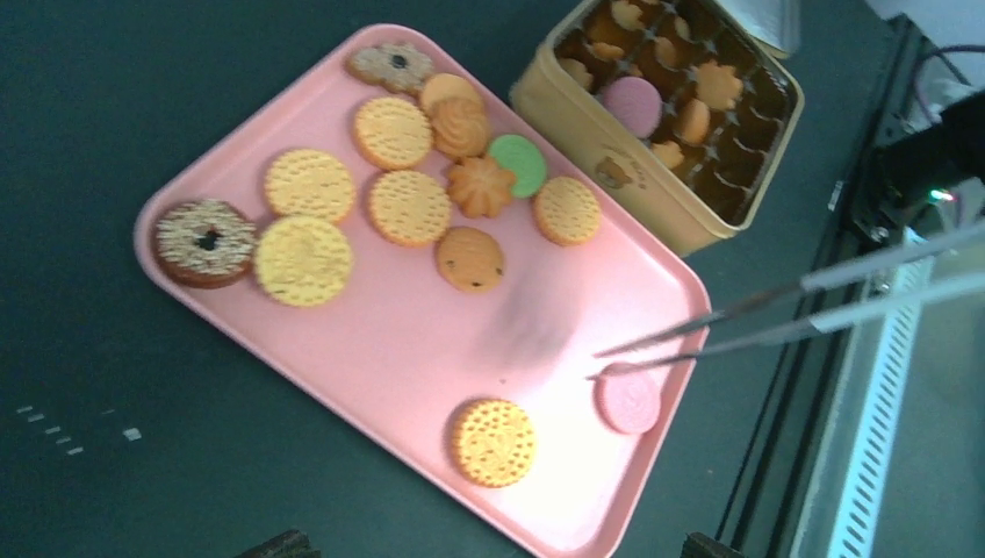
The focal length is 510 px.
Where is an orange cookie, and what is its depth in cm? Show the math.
Position in the image: (392, 124)
Endpoints: (356, 136), (431, 129)
Size in the image = √((431 − 356)² + (136 − 129)²) = 75 px
True size ≈ 4.6 cm
Depth = focal length × true size ÷ size in the image = 510 × 4.6 ÷ 75 = 31.3 cm
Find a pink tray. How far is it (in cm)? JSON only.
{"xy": [411, 348], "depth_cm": 28.2}
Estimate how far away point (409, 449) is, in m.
0.267
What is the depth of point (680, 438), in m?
0.339
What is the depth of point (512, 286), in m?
0.318
